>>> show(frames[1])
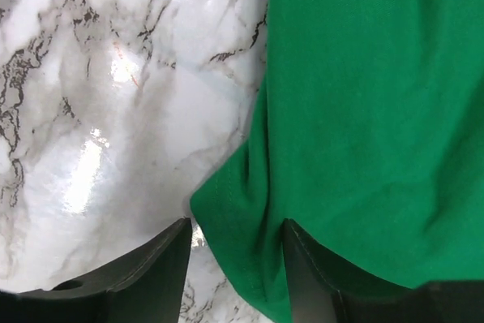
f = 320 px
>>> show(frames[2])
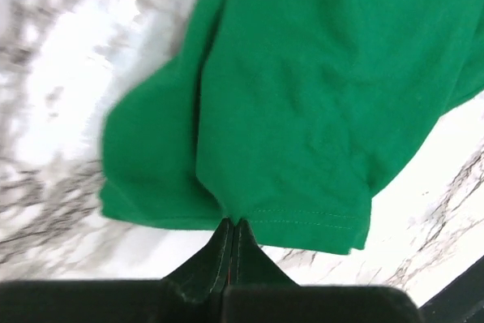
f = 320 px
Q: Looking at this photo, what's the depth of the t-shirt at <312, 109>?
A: 16.6 centimeters
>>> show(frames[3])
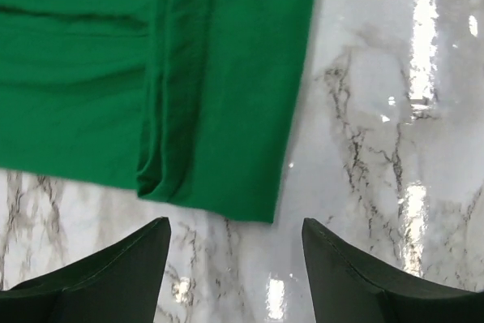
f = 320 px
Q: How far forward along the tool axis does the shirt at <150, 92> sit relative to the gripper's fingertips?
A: 4.8 centimeters
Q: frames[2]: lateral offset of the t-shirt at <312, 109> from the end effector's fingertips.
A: Right by 3.9 centimeters
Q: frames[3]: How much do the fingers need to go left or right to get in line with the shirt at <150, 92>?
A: Left by 4.0 centimeters
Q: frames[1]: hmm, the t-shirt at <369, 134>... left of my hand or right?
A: Right
